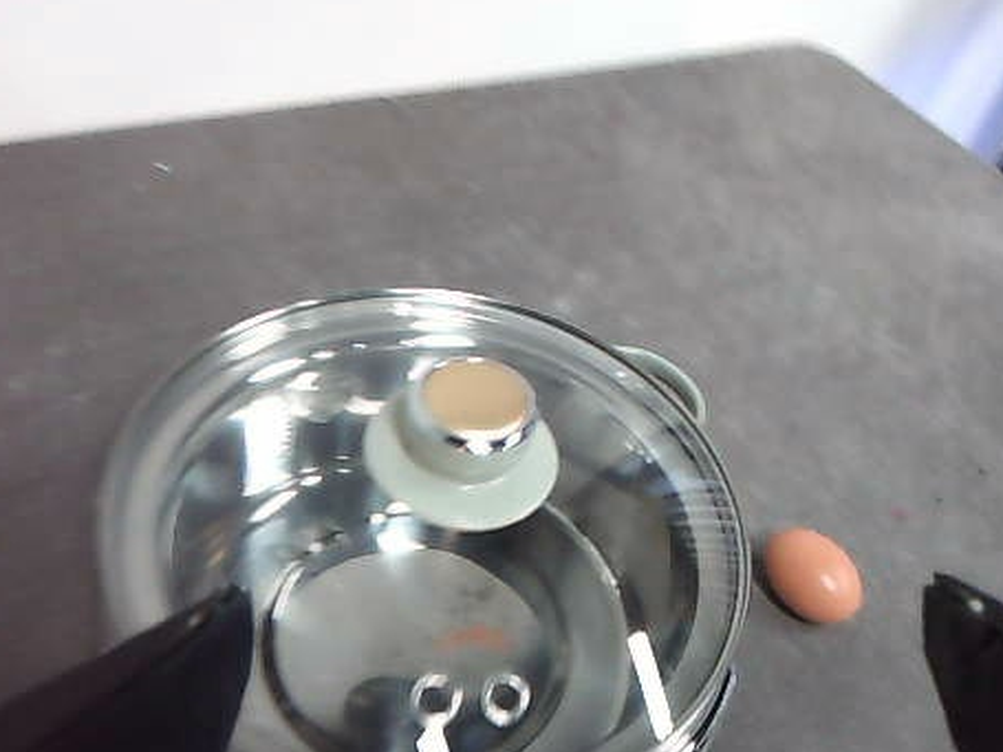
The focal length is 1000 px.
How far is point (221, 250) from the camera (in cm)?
65.4
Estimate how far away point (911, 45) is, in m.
1.32
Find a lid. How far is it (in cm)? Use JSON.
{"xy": [472, 521], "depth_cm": 34.4}
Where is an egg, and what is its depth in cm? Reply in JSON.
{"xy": [816, 581], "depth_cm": 54.3}
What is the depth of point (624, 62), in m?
1.01
